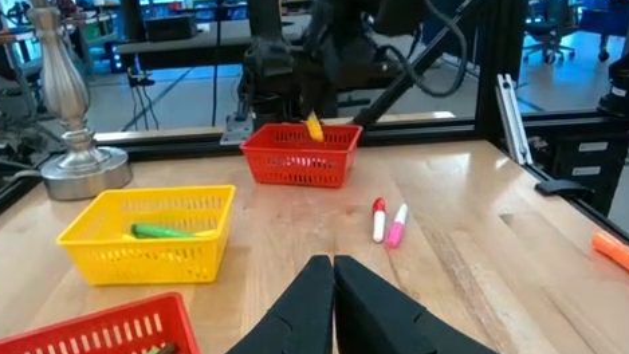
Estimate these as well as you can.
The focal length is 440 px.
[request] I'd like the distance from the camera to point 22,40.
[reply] 3.6 meters.
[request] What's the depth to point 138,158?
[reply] 0.7 meters.
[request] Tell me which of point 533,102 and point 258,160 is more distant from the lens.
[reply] Point 533,102.
